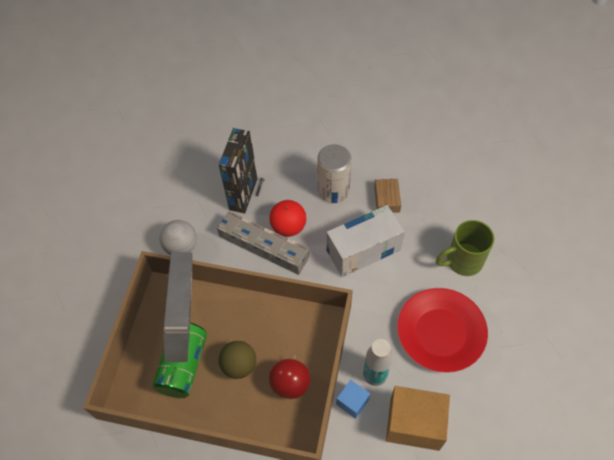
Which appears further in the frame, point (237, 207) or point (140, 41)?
point (140, 41)

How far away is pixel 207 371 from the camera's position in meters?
1.228

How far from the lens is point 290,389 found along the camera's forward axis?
1.147 m

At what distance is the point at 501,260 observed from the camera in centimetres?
132.8

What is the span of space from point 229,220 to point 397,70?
554 mm

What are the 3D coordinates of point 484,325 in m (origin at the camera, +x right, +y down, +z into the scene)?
(0.324, 0.174, 1.241)

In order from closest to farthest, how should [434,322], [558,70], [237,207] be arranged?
1. [434,322]
2. [237,207]
3. [558,70]

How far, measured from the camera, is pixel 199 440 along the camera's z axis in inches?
45.60

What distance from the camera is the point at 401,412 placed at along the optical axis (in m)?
1.108

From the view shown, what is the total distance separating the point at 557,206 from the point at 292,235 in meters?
0.545

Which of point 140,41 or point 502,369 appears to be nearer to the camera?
point 502,369

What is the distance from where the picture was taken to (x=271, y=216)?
132.7 cm

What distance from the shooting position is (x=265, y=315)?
127.9cm

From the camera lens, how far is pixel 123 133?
4.917 feet

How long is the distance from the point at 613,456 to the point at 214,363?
0.704 meters

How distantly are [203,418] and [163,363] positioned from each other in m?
0.119

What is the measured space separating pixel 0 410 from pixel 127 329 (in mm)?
258

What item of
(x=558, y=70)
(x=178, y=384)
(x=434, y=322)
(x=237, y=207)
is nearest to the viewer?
(x=178, y=384)

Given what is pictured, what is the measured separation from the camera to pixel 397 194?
137.2 cm

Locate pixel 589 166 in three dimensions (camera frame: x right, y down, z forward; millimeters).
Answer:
(593, -133, 1431)

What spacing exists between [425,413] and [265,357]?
30.7 cm

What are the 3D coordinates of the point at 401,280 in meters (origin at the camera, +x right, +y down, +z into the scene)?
(0.181, 0.097, 1.312)
